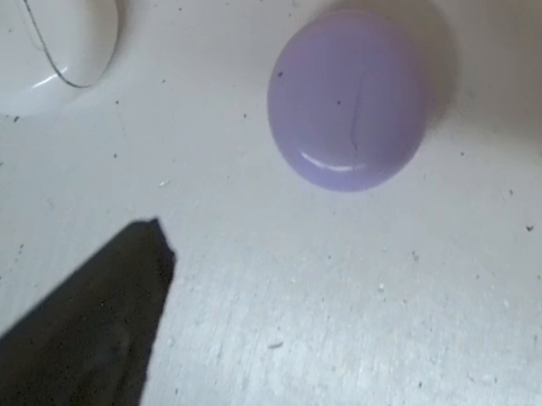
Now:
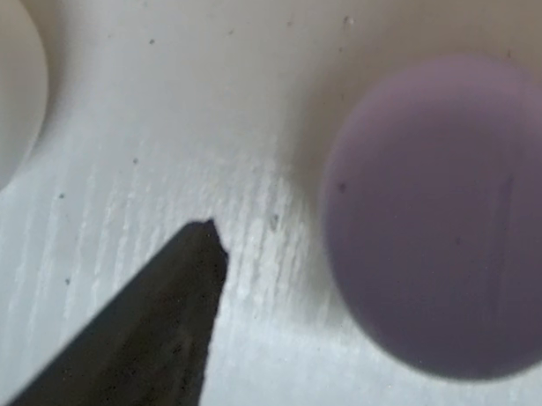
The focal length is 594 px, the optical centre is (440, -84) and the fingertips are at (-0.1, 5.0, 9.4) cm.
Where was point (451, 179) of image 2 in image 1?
[335, 66]
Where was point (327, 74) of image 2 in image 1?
[280, 29]
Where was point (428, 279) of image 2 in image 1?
[320, 118]
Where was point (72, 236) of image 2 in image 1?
[121, 128]
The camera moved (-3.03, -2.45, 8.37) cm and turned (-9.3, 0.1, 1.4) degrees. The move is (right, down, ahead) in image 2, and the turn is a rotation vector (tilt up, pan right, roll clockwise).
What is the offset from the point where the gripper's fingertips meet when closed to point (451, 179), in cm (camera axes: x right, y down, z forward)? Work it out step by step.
Same point in image 1: (335, 66)
Lens distortion: small
Without the rotation = (335, 66) rotated by (9.3, -0.1, -1.4) degrees = (339, -31)
Parallax in y = -31 - 179 = -210 px
Pixels from centre = -31 - (-84) = 53 px
Depth = (focal length * move down - pixels from centre * move ahead) / parallax = (594 * (-2.45) - 53 * 8.37) / (-210) = (-1455.3 - 443.61) / (-210) = -1898.91 / (-210) = 9.0 cm
Right of the camera: about 0.2 cm
Down from the camera: about 3.8 cm
From the fingertips = (right, down, depth) - fingertips = (0.2, 3.8, 9.0) - (-0.1, 5.0, 9.4) = (0.3, -1.2, -0.4) cm
Between the fingers? maybe
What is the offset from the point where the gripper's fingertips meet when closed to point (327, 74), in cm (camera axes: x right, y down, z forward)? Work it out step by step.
Same point in image 1: (280, 29)
Lens distortion: small
Without the rotation = (280, 29) rotated by (9.3, -0.1, -1.4) degrees = (283, -65)
Parallax in y = -65 - 74 = -139 px
Pixels from centre = -65 - (-84) = 19 px
Depth = (focal length * move down - pixels from centre * move ahead) / parallax = (594 * (-2.45) - 19 * 8.37) / (-139) = (-1455.3 - 159.03) / (-139) = -1614.33 / (-139) = 11.6 cm
Right of the camera: about -2.2 cm
Down from the camera: about 2.9 cm
From the fingertips = (right, down, depth) - fingertips = (-2.2, 2.9, 11.6) - (-0.1, 5.0, 9.4) = (-2.1, -2.1, 2.2) cm
Between the fingers? no
